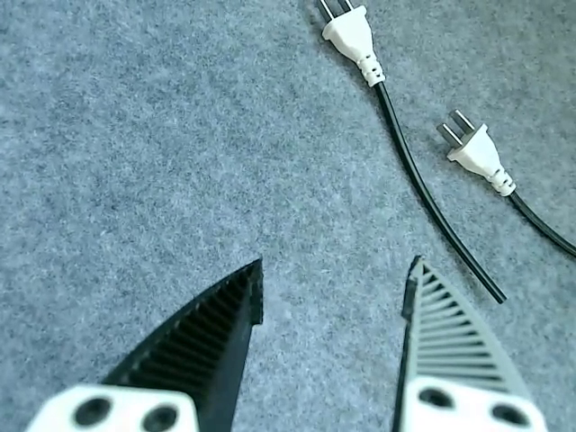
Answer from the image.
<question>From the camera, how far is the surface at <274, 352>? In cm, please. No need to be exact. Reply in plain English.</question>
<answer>In camera coordinates, the surface at <274, 352> has a depth of 19 cm.</answer>
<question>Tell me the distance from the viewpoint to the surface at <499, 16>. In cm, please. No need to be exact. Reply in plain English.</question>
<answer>Seen from the camera, the surface at <499, 16> lies at a depth of 24 cm.</answer>
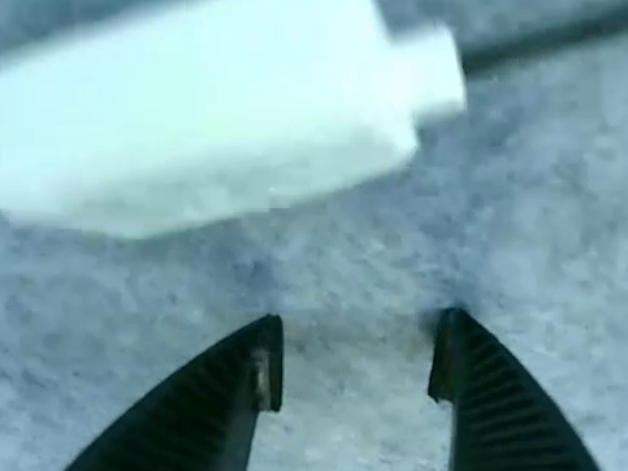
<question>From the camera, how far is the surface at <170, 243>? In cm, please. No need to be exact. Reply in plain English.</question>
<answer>In camera coordinates, the surface at <170, 243> has a depth of 11 cm.</answer>
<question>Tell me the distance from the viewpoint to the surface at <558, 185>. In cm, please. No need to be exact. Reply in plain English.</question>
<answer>Seen from the camera, the surface at <558, 185> lies at a depth of 9 cm.</answer>
